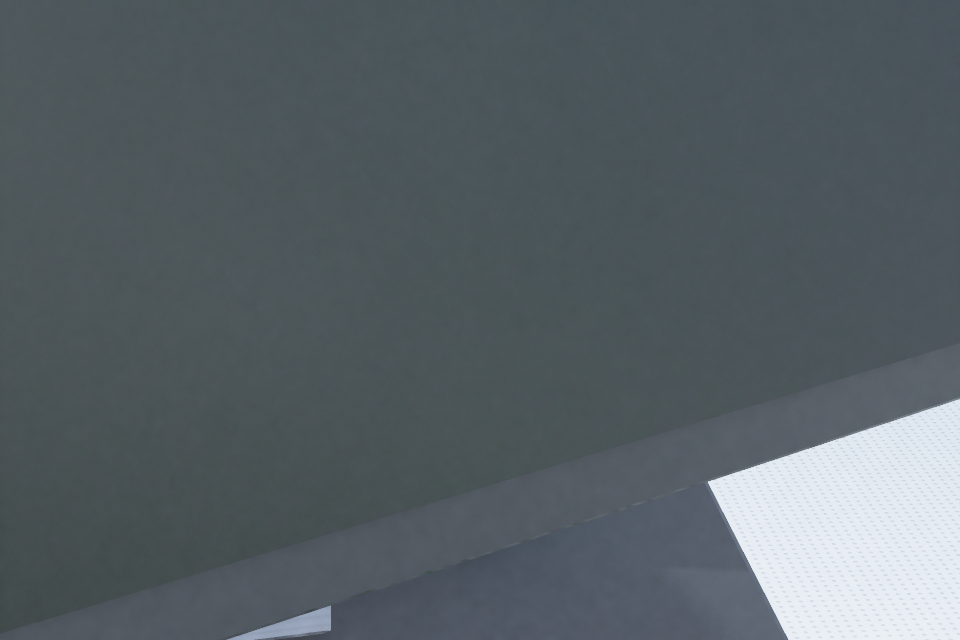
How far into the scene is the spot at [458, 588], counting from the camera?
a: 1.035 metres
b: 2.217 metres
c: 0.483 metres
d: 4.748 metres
c
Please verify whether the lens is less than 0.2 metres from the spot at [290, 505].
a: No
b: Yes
a
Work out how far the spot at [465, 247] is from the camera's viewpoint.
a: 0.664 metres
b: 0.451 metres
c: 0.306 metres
c
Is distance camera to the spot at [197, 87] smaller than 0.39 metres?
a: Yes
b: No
a
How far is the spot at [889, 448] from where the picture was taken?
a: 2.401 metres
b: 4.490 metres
a
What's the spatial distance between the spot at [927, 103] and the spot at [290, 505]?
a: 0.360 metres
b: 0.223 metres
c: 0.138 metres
c
